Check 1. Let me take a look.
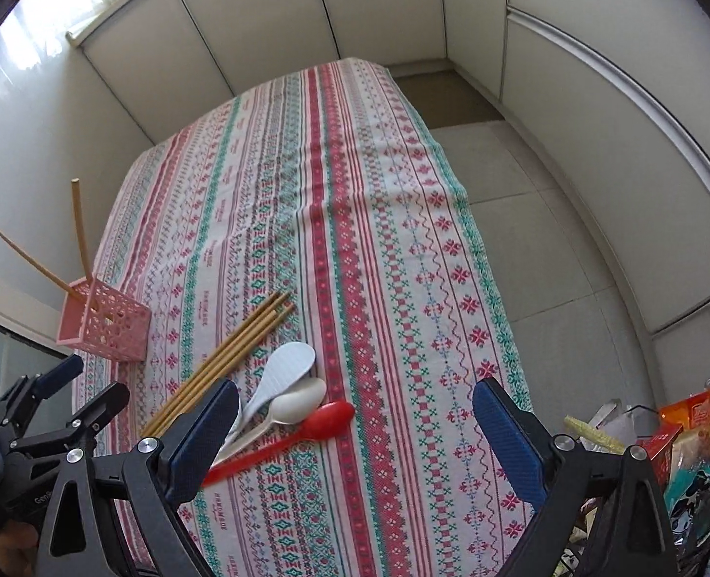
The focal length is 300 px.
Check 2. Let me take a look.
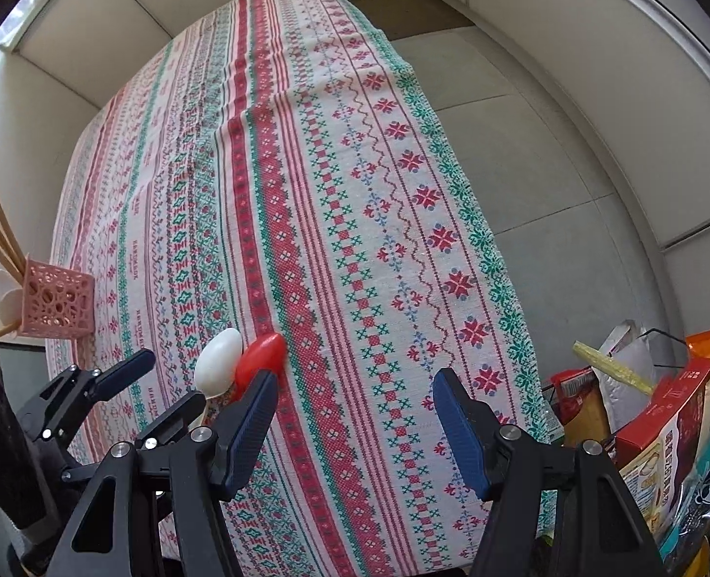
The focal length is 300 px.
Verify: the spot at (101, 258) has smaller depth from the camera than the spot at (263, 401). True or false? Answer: False
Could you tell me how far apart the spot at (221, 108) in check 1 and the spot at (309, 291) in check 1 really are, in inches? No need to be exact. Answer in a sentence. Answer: The real-world distance between the spot at (221, 108) in check 1 and the spot at (309, 291) in check 1 is approximately 20 inches.
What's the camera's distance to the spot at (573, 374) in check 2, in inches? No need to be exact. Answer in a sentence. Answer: From the lens, the spot at (573, 374) in check 2 is about 12 inches away.
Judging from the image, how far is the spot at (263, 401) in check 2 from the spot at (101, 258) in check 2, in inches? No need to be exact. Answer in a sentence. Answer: The vector from the spot at (263, 401) in check 2 to the spot at (101, 258) in check 2 has a length of 12 inches.
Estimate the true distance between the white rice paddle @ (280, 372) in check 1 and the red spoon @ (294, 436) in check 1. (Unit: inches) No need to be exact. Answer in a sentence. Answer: The estimated distance from the red spoon @ (294, 436) in check 1 to the white rice paddle @ (280, 372) in check 1 is 2 inches.
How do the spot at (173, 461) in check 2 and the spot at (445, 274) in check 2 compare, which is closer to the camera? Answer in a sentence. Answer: Comparing how far the spot at (173, 461) in check 2 and the spot at (445, 274) in check 2 are from the camera, the nearer is the spot at (173, 461) in check 2.
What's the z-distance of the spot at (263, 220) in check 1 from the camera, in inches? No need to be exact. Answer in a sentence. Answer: The range from the camera to the spot at (263, 220) in check 1 is 13 inches.
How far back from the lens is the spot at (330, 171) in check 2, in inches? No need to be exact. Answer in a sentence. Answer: As far as I can tell, the spot at (330, 171) in check 2 is 8 inches from the camera.
